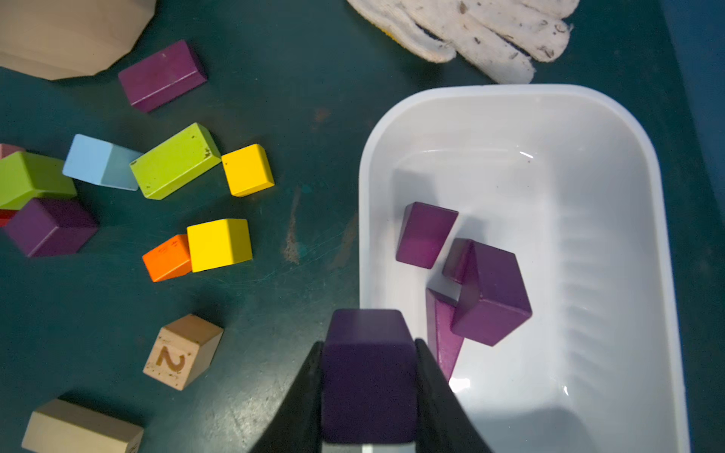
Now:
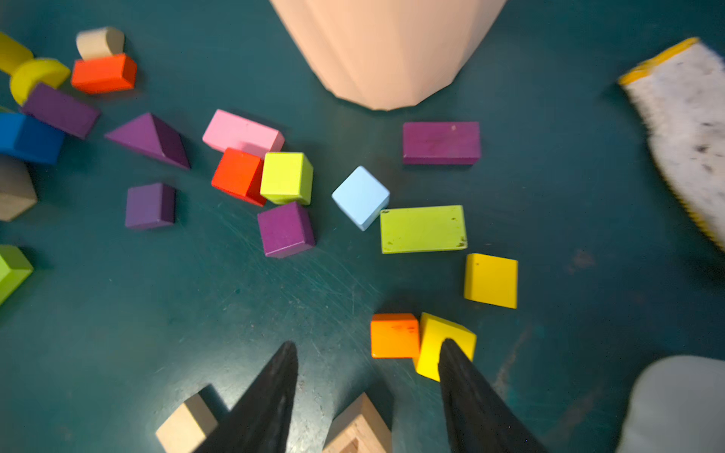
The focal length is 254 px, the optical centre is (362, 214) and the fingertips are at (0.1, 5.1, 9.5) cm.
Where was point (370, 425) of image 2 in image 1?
[175, 331]
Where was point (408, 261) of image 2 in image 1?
[185, 194]
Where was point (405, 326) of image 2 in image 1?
[169, 244]
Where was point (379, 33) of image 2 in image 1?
out of view
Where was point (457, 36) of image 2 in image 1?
out of view
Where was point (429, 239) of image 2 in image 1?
[179, 165]
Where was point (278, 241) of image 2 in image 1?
[34, 240]
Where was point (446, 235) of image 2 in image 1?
[192, 154]
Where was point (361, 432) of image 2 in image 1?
[166, 339]
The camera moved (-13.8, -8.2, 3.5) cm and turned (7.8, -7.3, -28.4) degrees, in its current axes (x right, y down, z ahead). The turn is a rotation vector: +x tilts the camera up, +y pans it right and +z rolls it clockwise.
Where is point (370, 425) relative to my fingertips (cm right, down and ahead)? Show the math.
Same point in image 1: (175, 331)
Lens distortion: small
Corrected for the turn = (175, 331) rotated by (-7.8, 7.3, 28.4) degrees = (175, 267)
Parallax in x = 175 − 370 = -195 px
Pixels from centre = 175 − 362 = -187 px
Depth = (focal length × move right − pixels from centre × move ahead) / parallax = (254 × (-13.8) − (-187) × 3.5) / (-195) = (-3505.2 − (-654.5)) / (-195) = -2850.7 / (-195) = 14.6 cm
Right of the camera ≈ 0.5 cm
Down from the camera ≈ 11.3 cm
From the fingertips = (right, down, depth) − fingertips = (0.5, 11.3, 14.6) − (0.1, 5.1, 9.5) = (0.4, 6.2, 5.1) cm
If I closed now, would that point be between the fingertips? no
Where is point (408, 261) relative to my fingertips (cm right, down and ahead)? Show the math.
Same point in image 1: (185, 194)
Lens distortion: small
Corrected for the turn = (185, 194) rotated by (-7.8, 7.3, 28.4) degrees = (251, 160)
Parallax in x = 251 − 408 = -157 px
Pixels from centre = 251 − 362 = -111 px
Depth = (focal length × move right − pixels from centre × move ahead) / parallax = (254 × (-13.8) − (-111) × 3.5) / (-157) = (-3505.2 − (-388.5)) / (-157) = -3116.7 / (-157) = 19.9 cm
Right of the camera ≈ 3.6 cm
Down from the camera ≈ 3.4 cm
From the fingertips = (right, down, depth) − fingertips = (3.6, 3.4, 19.9) − (0.1, 5.1, 9.5) = (3.5, -1.7, 10.4) cm
If I closed now, would that point be between the fingertips? no
